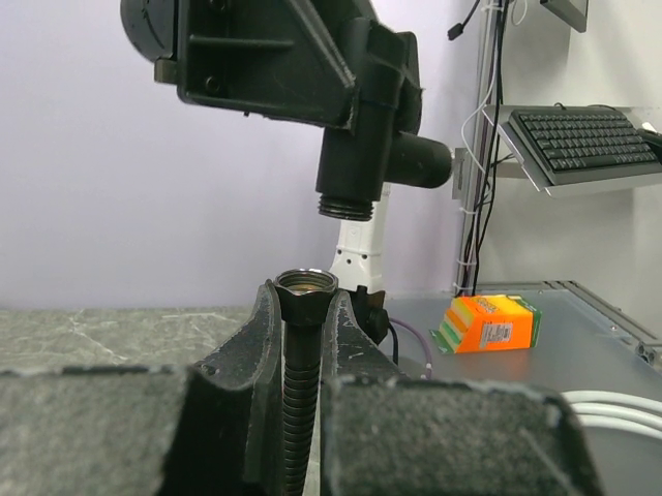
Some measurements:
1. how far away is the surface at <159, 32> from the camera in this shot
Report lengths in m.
0.215
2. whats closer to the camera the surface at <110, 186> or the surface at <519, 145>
surface at <519, 145>
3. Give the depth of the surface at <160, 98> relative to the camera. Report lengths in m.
0.736
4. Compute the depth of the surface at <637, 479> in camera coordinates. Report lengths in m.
0.431
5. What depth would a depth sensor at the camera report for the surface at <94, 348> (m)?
0.677
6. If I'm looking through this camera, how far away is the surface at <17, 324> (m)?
0.755
